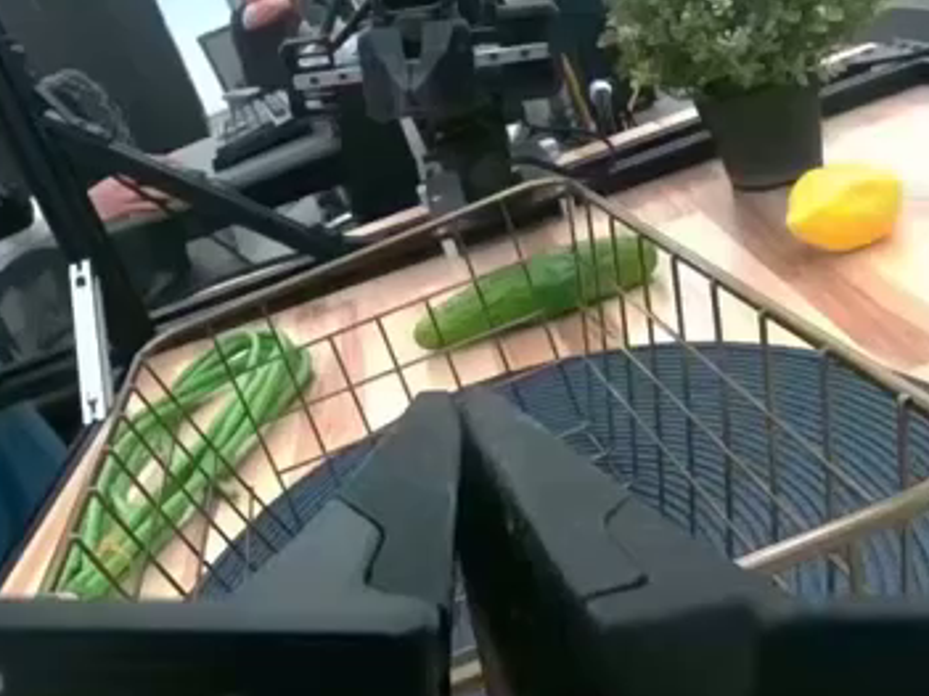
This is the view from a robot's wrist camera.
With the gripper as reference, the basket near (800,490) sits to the right.
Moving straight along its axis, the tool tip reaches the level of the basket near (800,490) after 197 millimetres.
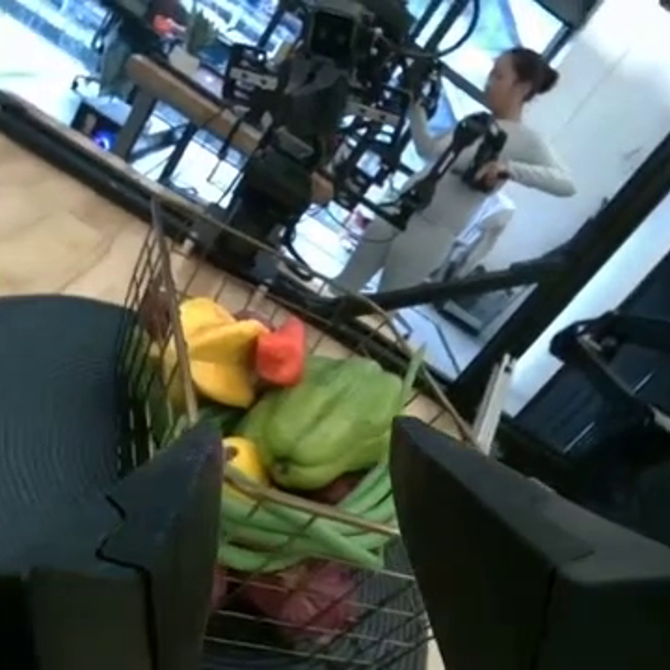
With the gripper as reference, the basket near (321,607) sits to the right.
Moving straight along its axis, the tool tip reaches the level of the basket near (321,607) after 133 millimetres.
